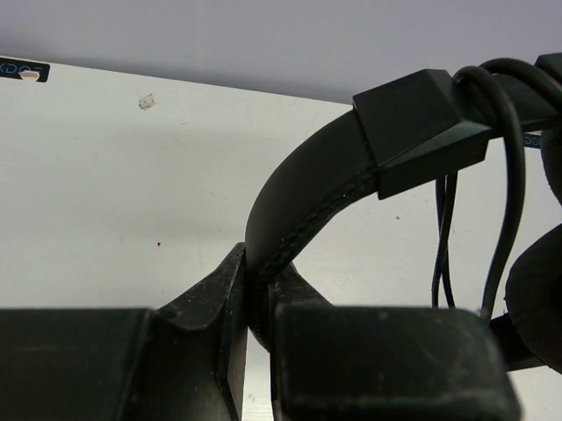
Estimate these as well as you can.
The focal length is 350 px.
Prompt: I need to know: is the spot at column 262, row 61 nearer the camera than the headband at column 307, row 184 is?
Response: No.

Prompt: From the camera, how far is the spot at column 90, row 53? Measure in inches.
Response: Approximately 21.5 in.

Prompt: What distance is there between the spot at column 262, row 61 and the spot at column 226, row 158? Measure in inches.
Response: Approximately 6.6 in.

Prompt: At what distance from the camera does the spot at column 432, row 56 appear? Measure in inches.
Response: Approximately 21.2 in.

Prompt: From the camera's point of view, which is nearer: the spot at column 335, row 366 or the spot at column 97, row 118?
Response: The spot at column 335, row 366.

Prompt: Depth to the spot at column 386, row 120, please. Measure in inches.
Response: Approximately 3.3 in.

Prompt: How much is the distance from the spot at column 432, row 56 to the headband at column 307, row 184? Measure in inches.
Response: Approximately 22.0 in.

